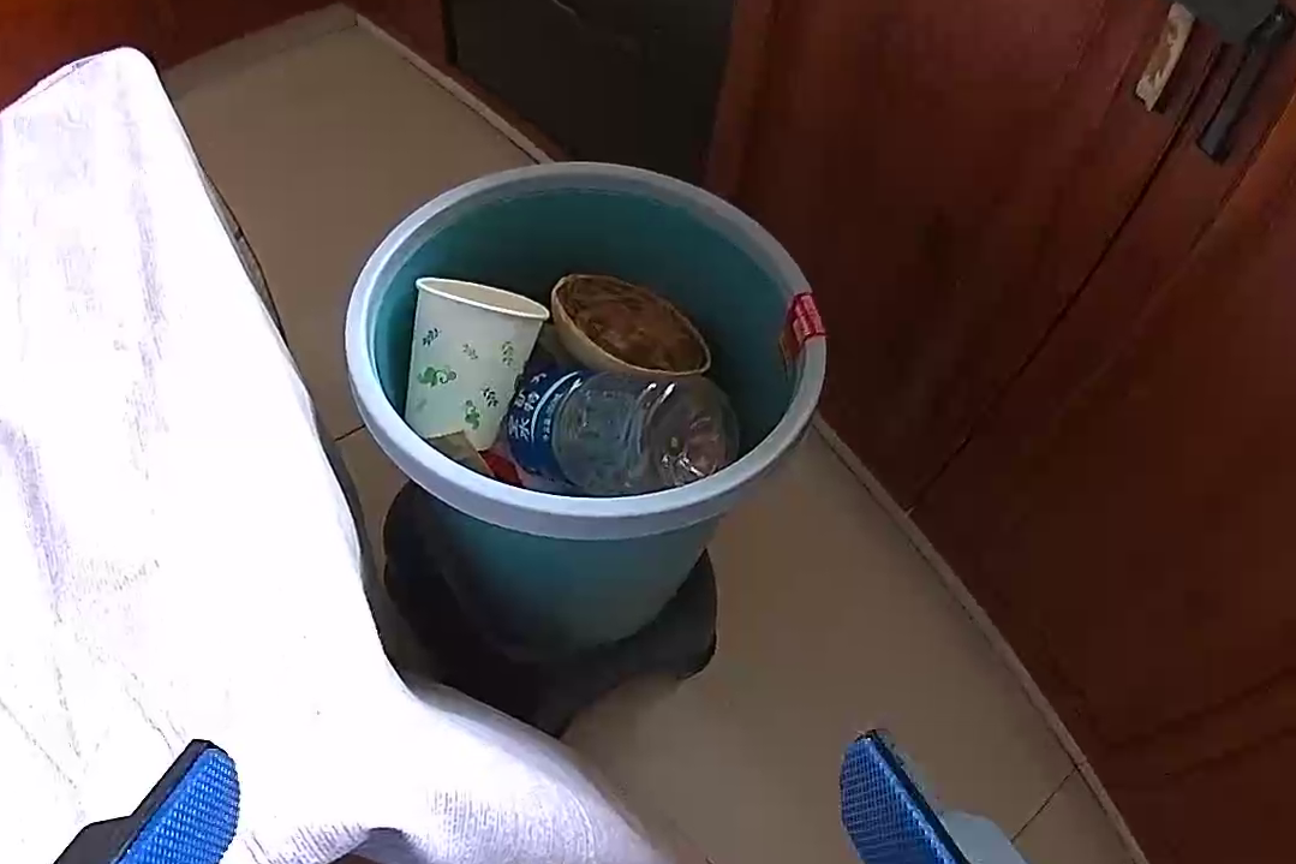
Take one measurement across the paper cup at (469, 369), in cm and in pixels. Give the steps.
True size: about 5.9 cm
Opposite edges: (411, 346), (517, 389)
Size in pixels = sqrt((517 - 411)^2 + (389 - 346)^2) = 114 px
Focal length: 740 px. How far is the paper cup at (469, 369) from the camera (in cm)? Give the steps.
Distance from the camera = focal length * true size / size in pixels = 740 * 5.9 / 114 = 38.3 cm
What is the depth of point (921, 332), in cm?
53.6
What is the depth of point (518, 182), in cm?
38.0
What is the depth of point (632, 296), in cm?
43.2
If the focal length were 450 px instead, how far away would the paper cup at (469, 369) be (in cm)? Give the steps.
Distance from the camera = focal length * true size / size in pixels = 450 * 5.9 / 114 = 23.3 cm
